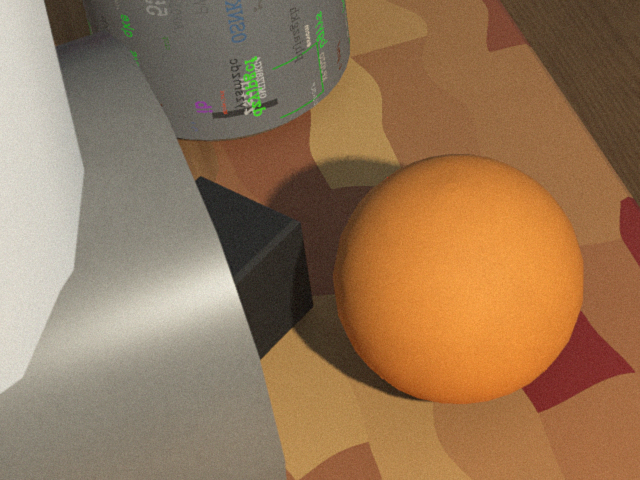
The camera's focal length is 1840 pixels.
**Question:** Looking at this photo, what's the depth of the ball at <458, 279>, in m?
**Answer:** 0.458 m

**Question:** Next, the distance between the point at <258, 209> and the ball at <458, 279>. Report lengths in m.
**Answer:** 0.078 m

**Question:** How far does the point at <258, 209> lie from the point of view of this shot, in m?
**Answer:** 0.514 m

**Question:** Determine the distance from the point at <539, 323> to the point at <137, 212>. Report lengths in m.
**Answer:** 0.199 m

**Question:** distance camera the point at <187, 394>
Report lengths in m.
**Answer:** 0.288 m

**Question:** Estimate the camera's range to the point at <209, 381>. Report lengths in m.
**Answer:** 0.288 m

**Question:** Am I right that the point at <442, 28> is closer to the camera than the point at <169, 177>, or not?
**Answer:** No

